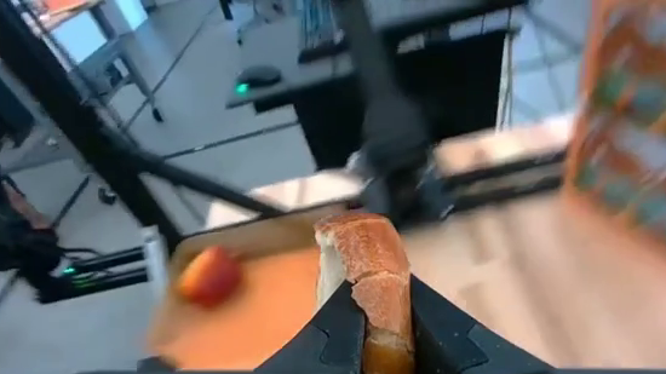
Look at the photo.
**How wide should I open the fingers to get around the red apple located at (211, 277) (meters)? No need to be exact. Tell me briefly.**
Maybe 0.08 m.

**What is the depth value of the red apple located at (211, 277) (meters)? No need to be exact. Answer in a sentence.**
The depth is 0.54 m.

